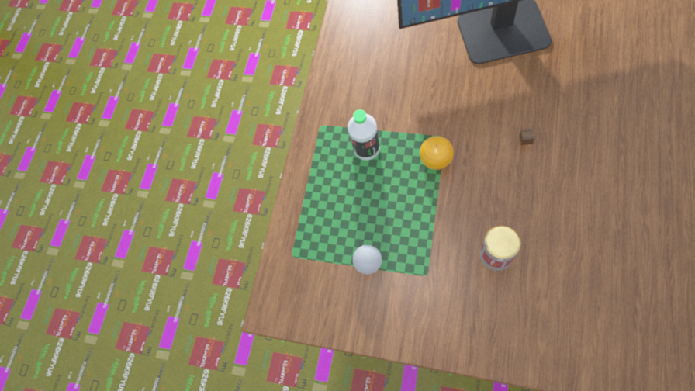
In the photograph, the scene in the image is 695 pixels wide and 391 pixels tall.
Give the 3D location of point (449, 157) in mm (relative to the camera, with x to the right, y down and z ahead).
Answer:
(243, -92, 1282)

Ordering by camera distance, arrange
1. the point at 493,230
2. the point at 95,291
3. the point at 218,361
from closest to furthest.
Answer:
the point at 493,230 < the point at 218,361 < the point at 95,291

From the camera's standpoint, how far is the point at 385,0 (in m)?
1.55

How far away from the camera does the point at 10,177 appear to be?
2.42 metres

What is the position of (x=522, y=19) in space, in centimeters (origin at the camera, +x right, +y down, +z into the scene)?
(47.3, -47.5, 145.4)

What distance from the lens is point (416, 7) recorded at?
4.274 ft

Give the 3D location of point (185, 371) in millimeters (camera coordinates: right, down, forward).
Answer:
(-600, 652, 1994)

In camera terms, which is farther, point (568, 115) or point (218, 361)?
point (218, 361)

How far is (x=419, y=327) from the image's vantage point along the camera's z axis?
1199 millimetres

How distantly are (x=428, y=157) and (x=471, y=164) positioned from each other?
0.12m

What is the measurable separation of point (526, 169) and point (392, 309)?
18.55 inches

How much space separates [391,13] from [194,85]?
4.126 feet

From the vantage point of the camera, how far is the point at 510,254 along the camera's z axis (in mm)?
1123

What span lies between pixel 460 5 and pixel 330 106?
416 millimetres

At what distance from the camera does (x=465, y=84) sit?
4.637 feet

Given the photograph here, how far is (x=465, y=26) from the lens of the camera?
1.47 m

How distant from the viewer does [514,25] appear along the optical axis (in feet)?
4.76

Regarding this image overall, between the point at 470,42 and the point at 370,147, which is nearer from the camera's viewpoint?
the point at 370,147

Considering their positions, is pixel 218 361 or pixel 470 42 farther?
pixel 218 361

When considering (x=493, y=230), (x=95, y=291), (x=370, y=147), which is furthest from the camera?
(x=95, y=291)

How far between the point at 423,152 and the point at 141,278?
1399 mm

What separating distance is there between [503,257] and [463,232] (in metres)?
0.16

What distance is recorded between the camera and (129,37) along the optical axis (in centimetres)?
263.6
